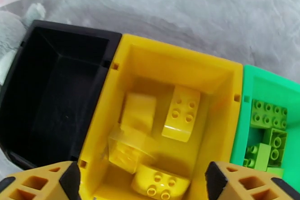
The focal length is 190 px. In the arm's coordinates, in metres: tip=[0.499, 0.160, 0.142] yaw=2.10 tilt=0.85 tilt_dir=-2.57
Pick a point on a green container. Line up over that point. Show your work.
Green container: at (246, 120)
Where the gripper would land: (149, 161)
Error right in the picture ≈ 0.085 m
Error up in the picture ≈ 0.030 m
Picture right, in the arm's axes = (cos(yaw), sin(yaw)) = (cos(2.10), sin(2.10)) = (-0.505, 0.863)
Picture up, in the arm's axes = (-sin(yaw), cos(yaw)) = (-0.863, -0.505)
Move = error right × picture right + error up × picture up = 0.085 × (-0.505, 0.863) + 0.030 × (-0.863, -0.505) = (-0.069, 0.058) m
Goal = tip + move = (0.499, 0.160) + (-0.069, 0.058) = (0.430, 0.218) m
Length of the move = √((-0.069)² + 0.058²) = 0.090 m
Lined up before the move (within 0.02 m)? 0.090 ≥ 0.02, so no
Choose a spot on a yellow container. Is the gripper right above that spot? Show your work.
Yellow container: at (227, 70)
Where the gripper would land: (149, 161)
Error right in the picture ≈ 0.076 m
Error up in the picture ≈ 0.080 m
Picture right, in the arm's axes = (cos(yaw), sin(yaw)) = (cos(2.10), sin(2.10)) = (-0.505, 0.863)
Picture up, in the arm's axes = (-sin(yaw), cos(yaw)) = (-0.863, -0.505)
Move = error right × picture right + error up × picture up = 0.076 × (-0.505, 0.863) + 0.080 × (-0.863, -0.505) = (-0.107, 0.025) m
Goal = tip + move = (0.499, 0.160) + (-0.107, 0.025) = (0.392, 0.185) m
Length of the move = √((-0.107)² + 0.025²) = 0.110 m
Lined up (within 0.02 m)? 0.110 ≥ 0.02, so no
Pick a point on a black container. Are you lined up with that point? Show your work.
Black container: at (53, 30)
Where the gripper would land: (149, 161)
Error right in the picture ≈ -0.102 m
Error up in the picture ≈ 0.131 m
Picture right, in the arm's axes = (cos(yaw), sin(yaw)) = (cos(2.10), sin(2.10)) = (-0.505, 0.863)
Picture up, in the arm's axes = (-sin(yaw), cos(yaw)) = (-0.863, -0.505)
Move = error right × picture right + error up × picture up = -0.102 × (-0.505, 0.863) + 0.131 × (-0.863, -0.505) = (-0.062, -0.154) m
Goal = tip + move = (0.499, 0.160) + (-0.062, -0.154) = (0.437, 0.006) m
Length of the move = √((-0.062)² + (-0.154)²) = 0.166 m
Lined up (within 0.02 m)? 0.166 ≥ 0.02, so no
